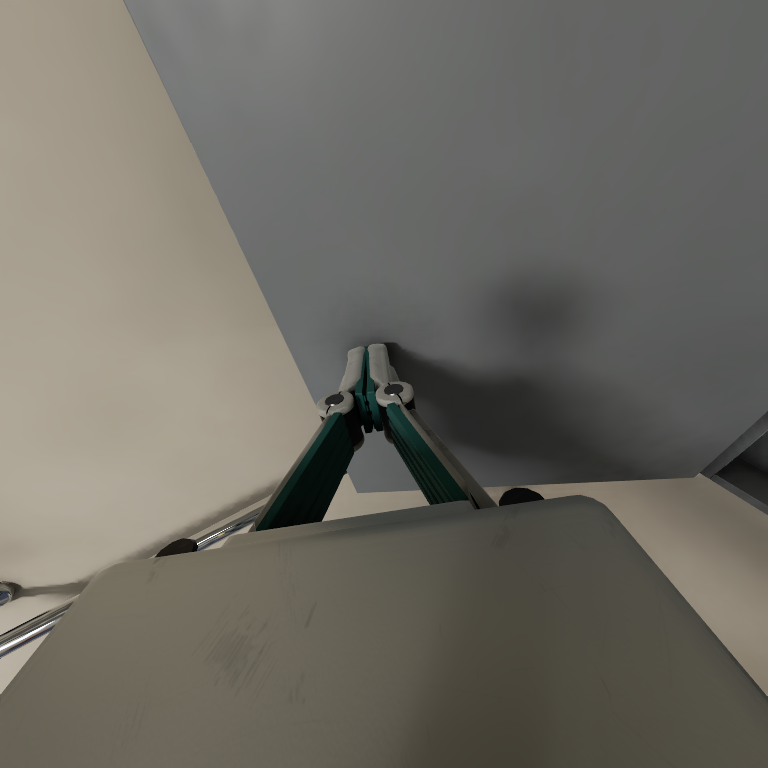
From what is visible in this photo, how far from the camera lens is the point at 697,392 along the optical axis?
0.213 metres

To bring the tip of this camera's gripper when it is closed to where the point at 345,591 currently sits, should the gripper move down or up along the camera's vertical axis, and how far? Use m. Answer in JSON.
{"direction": "down", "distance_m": 0.038}

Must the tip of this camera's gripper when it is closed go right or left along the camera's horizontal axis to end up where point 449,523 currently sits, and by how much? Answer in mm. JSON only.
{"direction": "right", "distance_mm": 20}

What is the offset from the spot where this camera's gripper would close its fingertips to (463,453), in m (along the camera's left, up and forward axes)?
(-0.087, -0.075, 0.105)

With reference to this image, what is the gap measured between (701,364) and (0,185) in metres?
0.444

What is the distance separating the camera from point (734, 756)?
2.5 centimetres

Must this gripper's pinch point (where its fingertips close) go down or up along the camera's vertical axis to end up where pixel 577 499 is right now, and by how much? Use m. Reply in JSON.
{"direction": "down", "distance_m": 0.027}

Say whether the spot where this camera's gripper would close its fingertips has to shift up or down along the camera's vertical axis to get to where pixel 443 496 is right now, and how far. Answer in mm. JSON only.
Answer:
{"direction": "down", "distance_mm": 38}

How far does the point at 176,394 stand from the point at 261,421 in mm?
85

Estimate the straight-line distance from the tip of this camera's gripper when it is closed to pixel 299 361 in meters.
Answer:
0.064

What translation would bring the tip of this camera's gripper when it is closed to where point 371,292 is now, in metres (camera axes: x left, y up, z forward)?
(-0.001, 0.048, -0.004)

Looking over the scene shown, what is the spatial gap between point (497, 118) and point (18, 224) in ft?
0.872

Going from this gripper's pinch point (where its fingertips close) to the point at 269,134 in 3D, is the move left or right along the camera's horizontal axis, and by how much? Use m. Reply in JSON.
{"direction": "left", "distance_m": 0.041}

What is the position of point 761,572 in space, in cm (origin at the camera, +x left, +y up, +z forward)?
(-48.1, -24.0, 35.9)

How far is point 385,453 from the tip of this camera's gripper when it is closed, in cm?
13.4

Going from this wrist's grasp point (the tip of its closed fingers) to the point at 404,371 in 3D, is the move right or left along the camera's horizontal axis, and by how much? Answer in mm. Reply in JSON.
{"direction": "right", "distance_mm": 24}

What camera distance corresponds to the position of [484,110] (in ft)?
0.376

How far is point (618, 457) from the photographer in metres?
0.273

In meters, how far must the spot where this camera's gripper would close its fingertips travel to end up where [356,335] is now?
0.033

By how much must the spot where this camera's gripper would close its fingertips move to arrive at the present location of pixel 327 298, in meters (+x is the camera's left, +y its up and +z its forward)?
(0.026, 0.046, 0.000)
